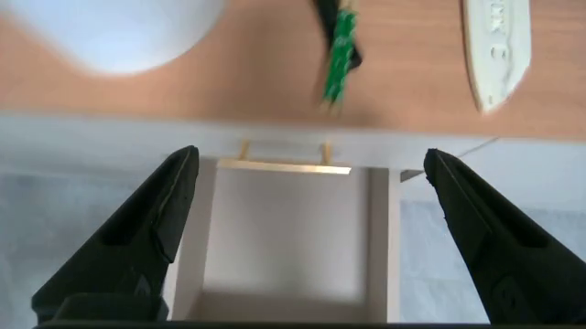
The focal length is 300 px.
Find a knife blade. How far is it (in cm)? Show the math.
Location: (499, 46)
Opposite edges: (465, 57), (530, 54)
Apparent size = √((530 − 465)² + (57 − 54)²) = 65 px
True size ≈ 5.0 cm
Distance from the camera = focal length × true size / apparent size = 300 × 5.0 / 65 = 23.1 cm
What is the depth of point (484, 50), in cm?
22.1
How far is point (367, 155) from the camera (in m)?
0.291
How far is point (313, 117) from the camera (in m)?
0.219
